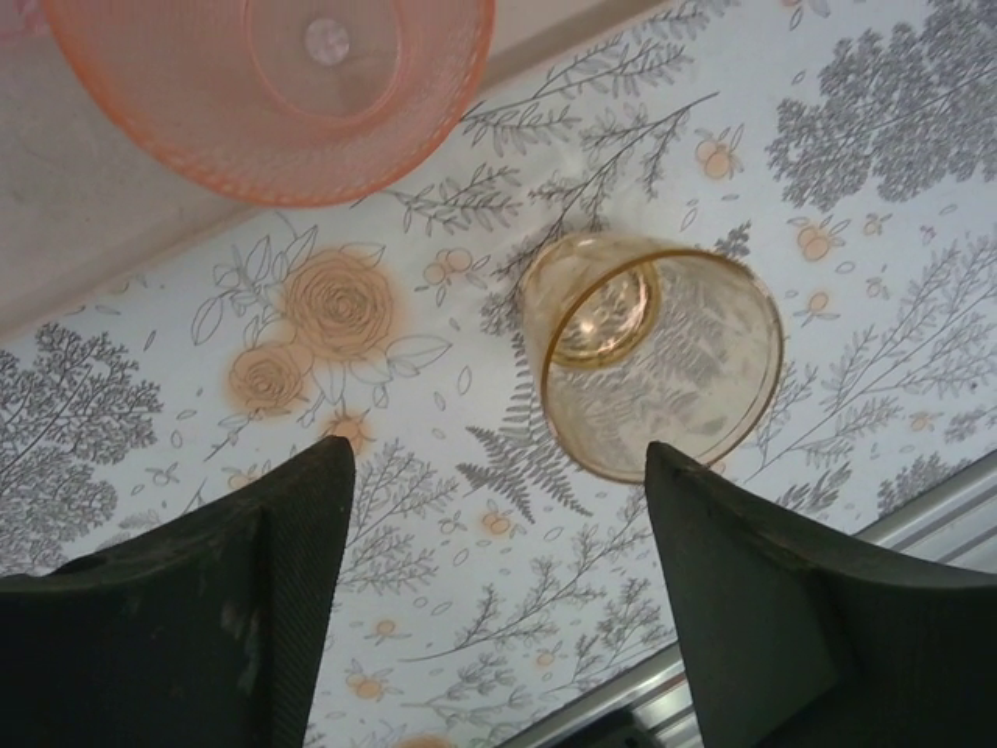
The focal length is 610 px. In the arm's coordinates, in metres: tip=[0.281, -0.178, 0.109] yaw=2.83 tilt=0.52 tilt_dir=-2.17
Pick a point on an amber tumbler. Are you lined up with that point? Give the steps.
Amber tumbler: pixel (655, 359)
Going straight down, the gripper lands at: (459, 330)
Error right in the picture ≈ 0.084 m
Error up in the picture ≈ -0.018 m
Picture right, in the arm's axes = (cos(yaw), sin(yaw)) = (cos(2.83), sin(2.83)) = (-0.952, 0.307)
Picture up, in the arm's axes = (-sin(yaw), cos(yaw)) = (-0.307, -0.952)
Move = error right · picture right + error up · picture up = 0.084 · (-0.952, 0.307) + (-0.018) · (-0.307, -0.952) = (-0.074, 0.043) m
New position = tip + move = (0.281, -0.178) + (-0.074, 0.043) = (0.207, -0.135) m
Distance to move = √((-0.074)² + 0.043²) = 0.086 m
Lined up (within 0.02 m)? 0.086 ≥ 0.02, so no
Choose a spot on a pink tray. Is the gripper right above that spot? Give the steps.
Pink tray: pixel (94, 218)
Going straight down, the gripper lands at: (459, 330)
Error right in the picture ≈ -0.122 m
Error up in the picture ≈ 0.048 m
Picture right, in the arm's axes = (cos(yaw), sin(yaw)) = (cos(2.83), sin(2.83)) = (-0.952, 0.307)
Picture up, in the arm's axes = (-sin(yaw), cos(yaw)) = (-0.307, -0.952)
Move = error right · picture right + error up · picture up = -0.122 · (-0.952, 0.307) + 0.048 · (-0.307, -0.952) = (0.101, -0.083) m
New position = tip + move = (0.281, -0.178) + (0.101, -0.083) = (0.382, -0.261) m
Distance to move = √(0.101² + (-0.083)²) = 0.131 m
Lined up (within 0.02 m)? 0.131 ≥ 0.02, so no
